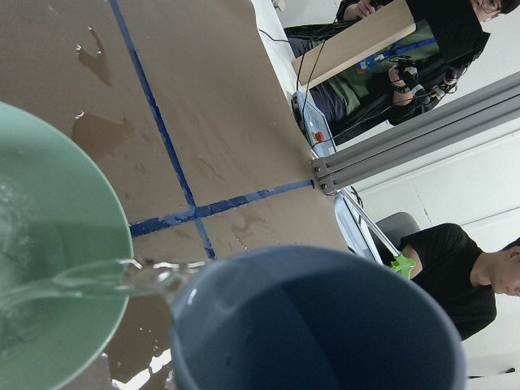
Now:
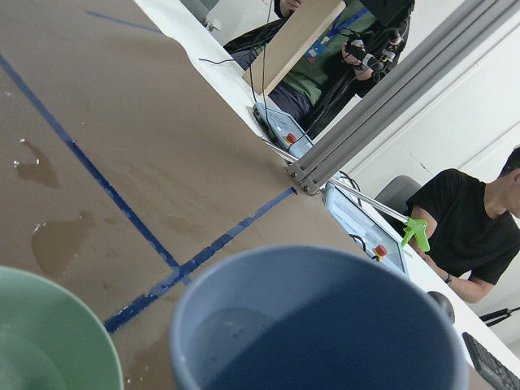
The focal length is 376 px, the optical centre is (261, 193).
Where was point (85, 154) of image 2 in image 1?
[142, 67]
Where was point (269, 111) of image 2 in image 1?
[307, 104]
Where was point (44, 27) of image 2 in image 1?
out of view
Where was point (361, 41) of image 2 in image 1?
[415, 70]
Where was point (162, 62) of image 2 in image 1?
[232, 14]
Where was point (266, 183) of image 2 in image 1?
[290, 166]
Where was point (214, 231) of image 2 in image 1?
[234, 188]
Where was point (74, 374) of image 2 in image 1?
[83, 261]
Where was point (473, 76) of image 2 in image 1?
[504, 144]
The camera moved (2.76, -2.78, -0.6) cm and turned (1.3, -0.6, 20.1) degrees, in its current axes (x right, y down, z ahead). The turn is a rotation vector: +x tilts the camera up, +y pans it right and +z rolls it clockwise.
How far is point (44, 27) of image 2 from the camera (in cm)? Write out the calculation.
Same point in image 1: out of view, so can't triangulate
Estimated depth: about 44.8 cm
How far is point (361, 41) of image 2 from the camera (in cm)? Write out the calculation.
Same point in image 1: (415, 70)
Lens distortion: small
With the camera's turn undone = (415, 70) rotated by (-1.3, 0.6, -20.1) degrees = (368, 33)
Parallax in y = 33 - 41 = -8 px, too small to triangulate
Estimated depth: about 146.0 cm
